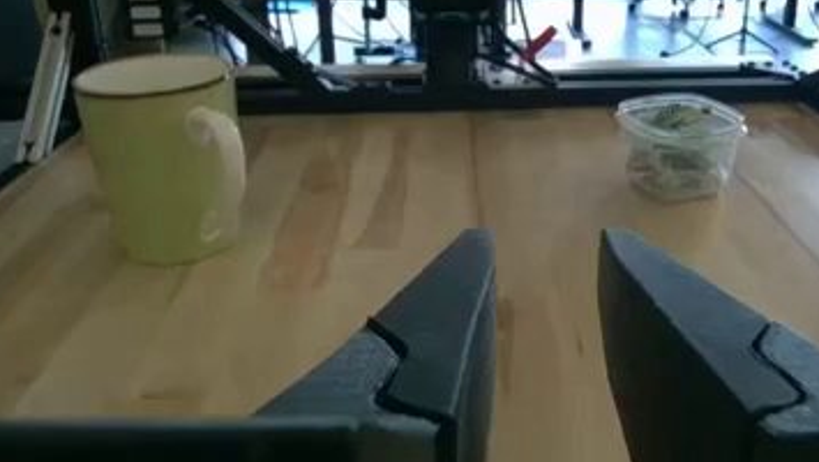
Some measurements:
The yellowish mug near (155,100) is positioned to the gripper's left.
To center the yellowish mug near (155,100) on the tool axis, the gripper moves 205 mm left and 74 mm down.
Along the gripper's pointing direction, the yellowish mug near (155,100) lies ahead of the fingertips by 317 mm.
